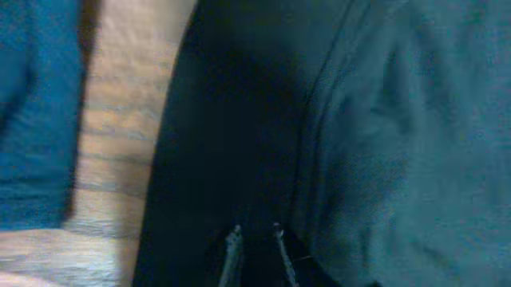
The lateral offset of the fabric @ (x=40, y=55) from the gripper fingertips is 7.4 cm to the left.
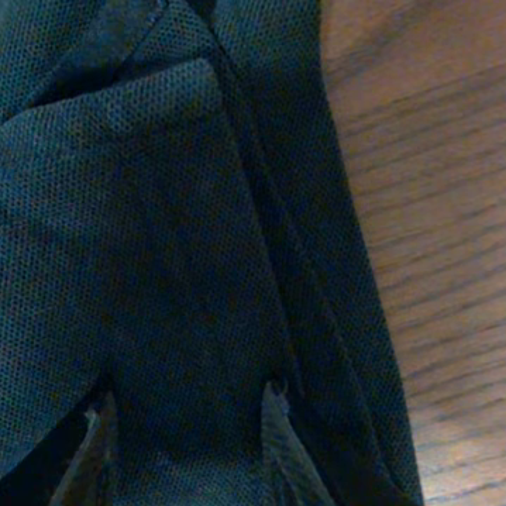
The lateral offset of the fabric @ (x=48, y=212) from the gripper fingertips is 2.8 cm to the left.
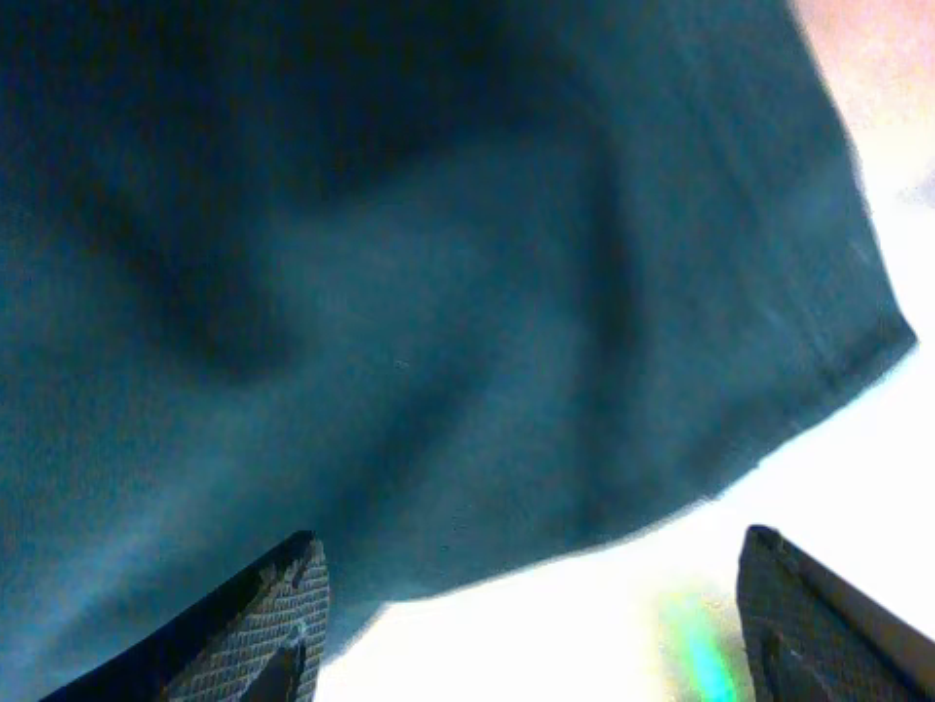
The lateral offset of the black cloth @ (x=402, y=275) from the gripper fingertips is 2.3 cm to the left.
